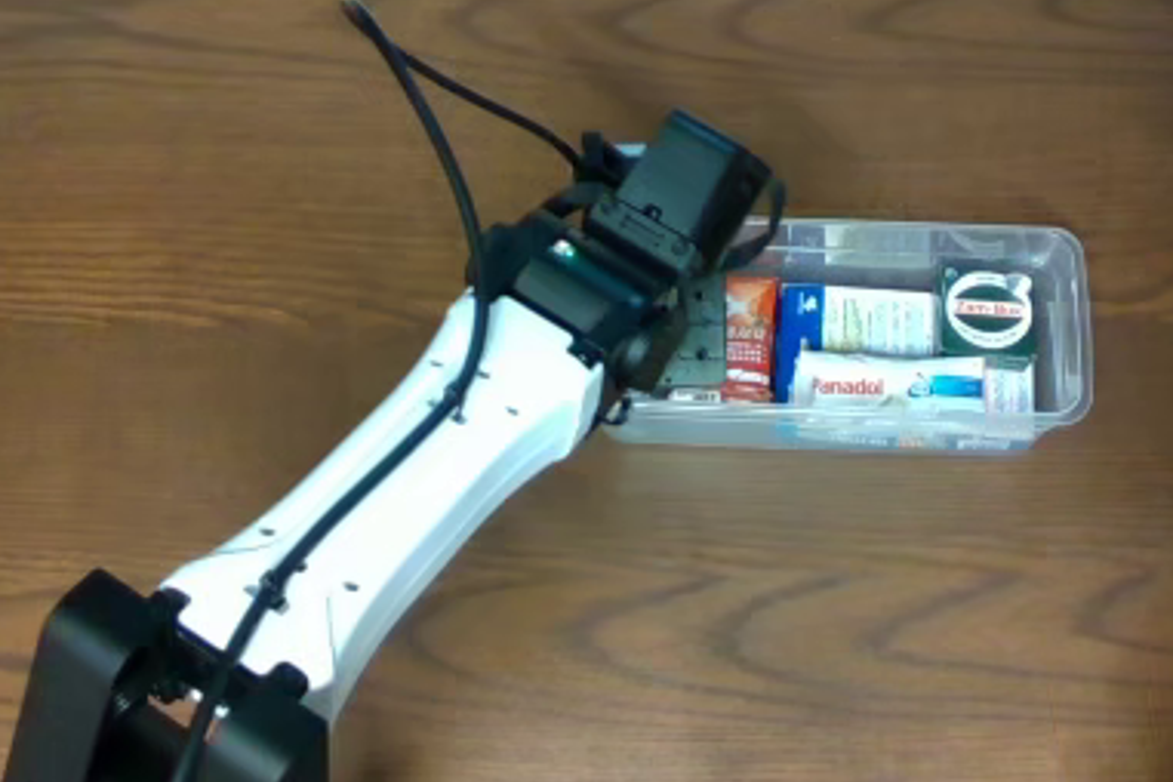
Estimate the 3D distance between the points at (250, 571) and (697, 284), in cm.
34.1
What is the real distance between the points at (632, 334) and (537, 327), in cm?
4.0
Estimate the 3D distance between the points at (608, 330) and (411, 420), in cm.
8.7
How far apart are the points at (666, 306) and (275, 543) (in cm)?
19.7
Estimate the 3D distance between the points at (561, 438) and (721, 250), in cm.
14.1
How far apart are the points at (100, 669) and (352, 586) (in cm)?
8.0
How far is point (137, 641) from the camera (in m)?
0.428
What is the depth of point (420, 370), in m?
0.517
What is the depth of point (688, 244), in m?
0.607
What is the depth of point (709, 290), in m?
0.733
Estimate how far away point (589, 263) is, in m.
0.562
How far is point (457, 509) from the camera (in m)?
0.498
